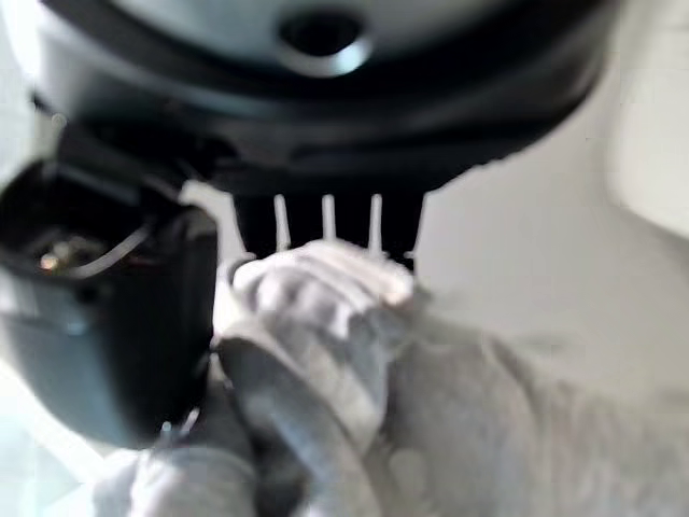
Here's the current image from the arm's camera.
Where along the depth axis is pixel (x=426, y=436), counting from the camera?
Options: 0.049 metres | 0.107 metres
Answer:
0.107 metres
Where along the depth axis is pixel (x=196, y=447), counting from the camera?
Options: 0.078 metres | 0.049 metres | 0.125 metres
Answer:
0.078 metres
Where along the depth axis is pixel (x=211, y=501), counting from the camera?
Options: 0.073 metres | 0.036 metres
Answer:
0.073 metres
